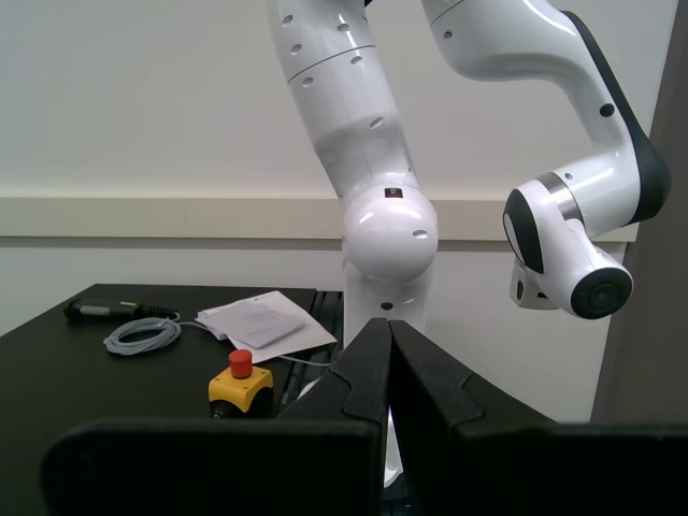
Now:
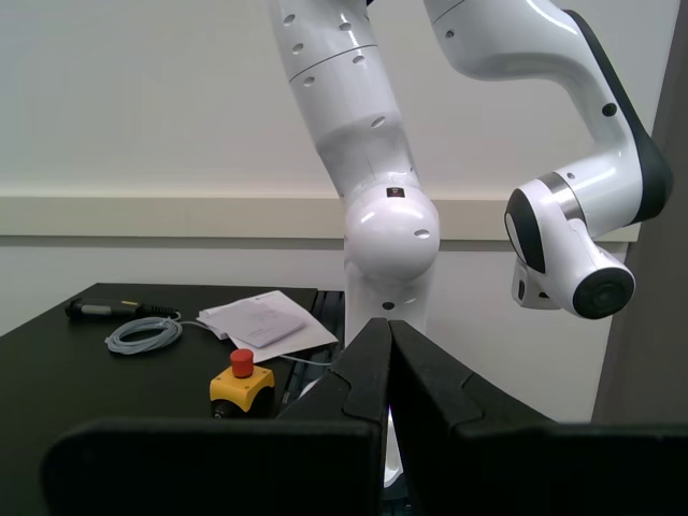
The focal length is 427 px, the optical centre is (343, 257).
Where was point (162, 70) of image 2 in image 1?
out of view
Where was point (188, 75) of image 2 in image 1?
out of view
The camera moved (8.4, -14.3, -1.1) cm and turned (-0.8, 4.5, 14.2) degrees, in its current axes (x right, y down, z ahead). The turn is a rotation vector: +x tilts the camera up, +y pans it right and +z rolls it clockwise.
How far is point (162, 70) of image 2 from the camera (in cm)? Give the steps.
Same point in image 1: out of view, so can't triangulate
Depth ≈ 60.5 cm
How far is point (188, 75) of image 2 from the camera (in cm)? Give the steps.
Same point in image 1: out of view, so can't triangulate
Depth ≈ 60.8 cm
